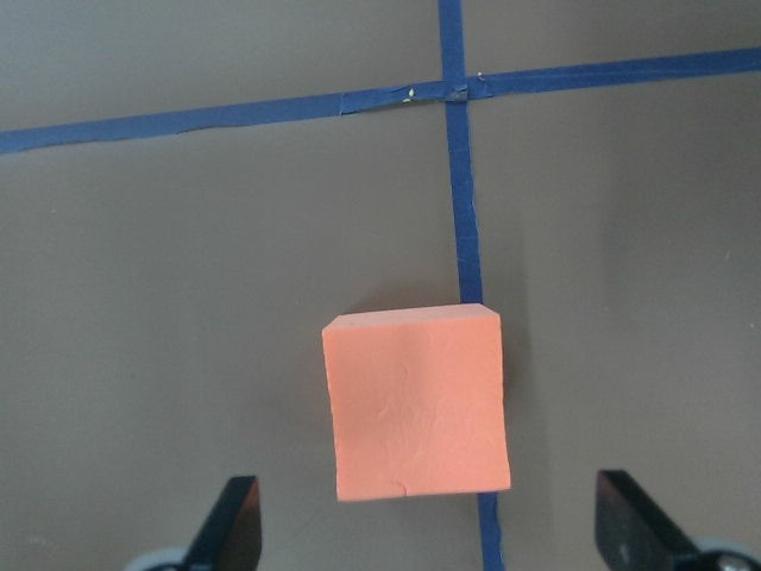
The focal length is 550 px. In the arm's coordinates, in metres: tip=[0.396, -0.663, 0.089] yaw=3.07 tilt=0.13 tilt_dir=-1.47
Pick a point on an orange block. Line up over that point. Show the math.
Orange block: at (415, 402)
Where the gripper would land: (421, 460)
Gap right in the picture ≈ -0.001 m
Gap up in the picture ≈ 0.019 m
Picture right, in the arm's axes = (cos(yaw), sin(yaw)) = (cos(3.07), sin(3.07)) = (-0.997, 0.072)
Picture up, in the arm's axes = (-sin(yaw), cos(yaw)) = (-0.072, -0.997)
Move = gap right × picture right + gap up × picture up = -0.001 × (-0.997, 0.072) + 0.019 × (-0.072, -0.997) = (0.000, -0.019) m
New position = tip + move = (0.396, -0.663) + (0.000, -0.019) = (0.396, -0.682) m
Length of the move = √(0.000² + (-0.019)²) = 0.019 m
Lined up before moving (within 0.02 m)? 0.019 < 0.02, so yes
